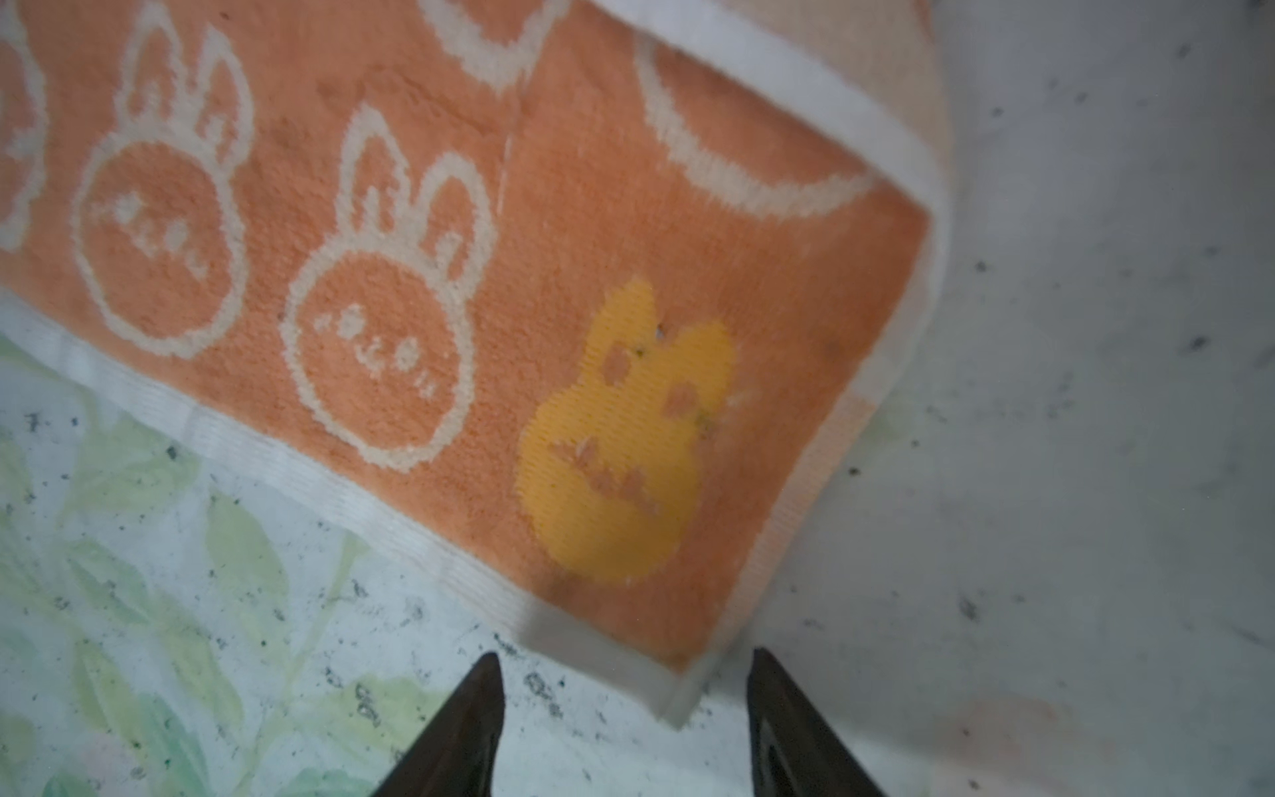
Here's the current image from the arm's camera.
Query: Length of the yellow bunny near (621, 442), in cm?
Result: close to 5.8 centimetres
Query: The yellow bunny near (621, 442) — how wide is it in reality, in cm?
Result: Best guess: 3.5 centimetres.
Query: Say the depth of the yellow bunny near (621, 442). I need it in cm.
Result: The yellow bunny near (621, 442) sits about 9.3 centimetres away.
